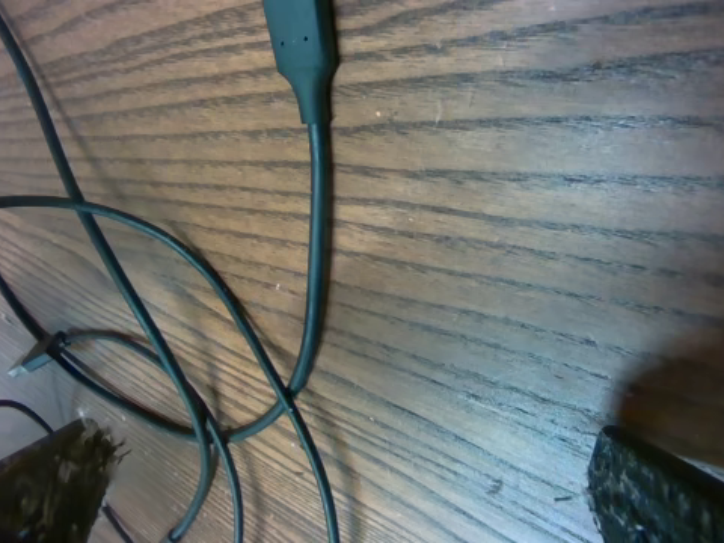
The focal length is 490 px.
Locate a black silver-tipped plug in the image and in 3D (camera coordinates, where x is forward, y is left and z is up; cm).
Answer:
(297,38), at (10.6, 1.4, 5.1)

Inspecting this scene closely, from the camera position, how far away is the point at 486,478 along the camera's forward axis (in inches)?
4.81

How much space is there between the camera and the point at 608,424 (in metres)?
0.10

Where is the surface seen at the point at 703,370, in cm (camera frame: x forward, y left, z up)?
(8.9, -6.2, -1.8)

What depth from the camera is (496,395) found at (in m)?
0.11

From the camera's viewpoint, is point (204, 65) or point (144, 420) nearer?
point (204, 65)

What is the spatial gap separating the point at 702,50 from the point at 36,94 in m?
0.21

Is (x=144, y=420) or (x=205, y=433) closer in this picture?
(x=205, y=433)

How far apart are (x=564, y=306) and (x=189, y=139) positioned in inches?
4.51

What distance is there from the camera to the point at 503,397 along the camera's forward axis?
113 millimetres

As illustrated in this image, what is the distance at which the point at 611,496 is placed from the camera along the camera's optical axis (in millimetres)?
90

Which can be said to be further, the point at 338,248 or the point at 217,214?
the point at 217,214

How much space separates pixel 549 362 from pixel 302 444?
0.291ft

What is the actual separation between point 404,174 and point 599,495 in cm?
7.6

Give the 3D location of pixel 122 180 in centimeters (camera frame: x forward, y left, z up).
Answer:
(17.2, 8.5, 3.3)

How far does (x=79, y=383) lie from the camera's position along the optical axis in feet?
0.80

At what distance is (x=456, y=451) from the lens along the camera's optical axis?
0.12m

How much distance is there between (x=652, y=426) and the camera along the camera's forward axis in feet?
0.32
